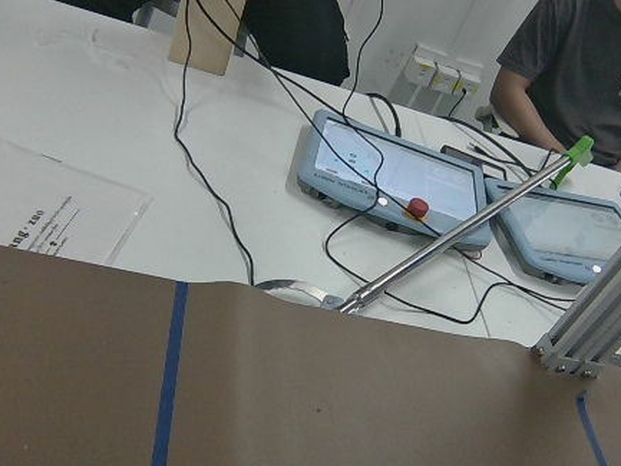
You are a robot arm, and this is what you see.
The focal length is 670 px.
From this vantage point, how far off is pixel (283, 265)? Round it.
Its depth is about 82 centimetres.
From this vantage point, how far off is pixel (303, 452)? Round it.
Its depth is about 50 centimetres.
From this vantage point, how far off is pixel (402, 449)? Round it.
Its depth is about 53 centimetres.
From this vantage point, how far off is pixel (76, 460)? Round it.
Its depth is about 44 centimetres.
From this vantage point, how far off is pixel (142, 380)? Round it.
Its depth is about 50 centimetres.
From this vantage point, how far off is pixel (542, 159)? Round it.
Its depth is about 130 centimetres.
